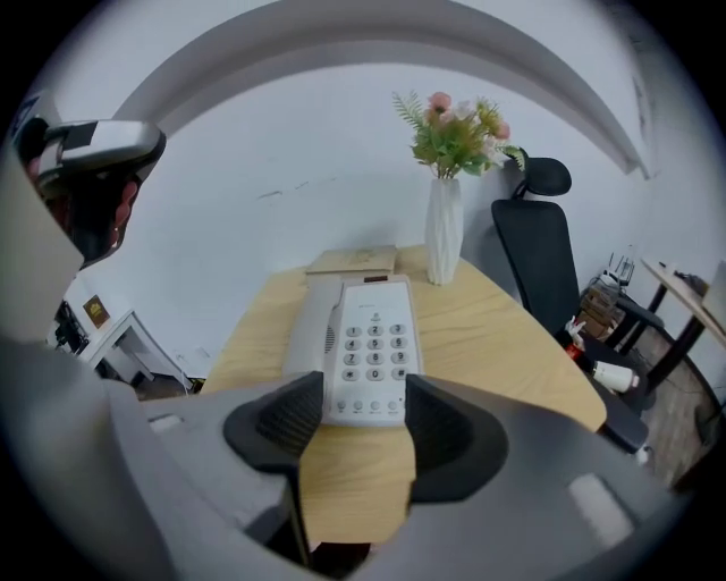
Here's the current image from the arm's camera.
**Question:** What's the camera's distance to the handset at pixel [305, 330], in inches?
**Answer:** The depth is 8 inches.

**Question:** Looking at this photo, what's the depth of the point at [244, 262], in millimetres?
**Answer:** The point at [244, 262] sits about 546 millimetres away.

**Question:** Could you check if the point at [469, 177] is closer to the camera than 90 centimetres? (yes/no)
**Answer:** yes

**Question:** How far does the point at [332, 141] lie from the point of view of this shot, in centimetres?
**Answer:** 39 centimetres from the camera.

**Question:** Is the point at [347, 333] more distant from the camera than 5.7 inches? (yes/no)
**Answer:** yes

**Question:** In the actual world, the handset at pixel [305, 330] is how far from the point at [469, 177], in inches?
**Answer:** About 26 inches apart.

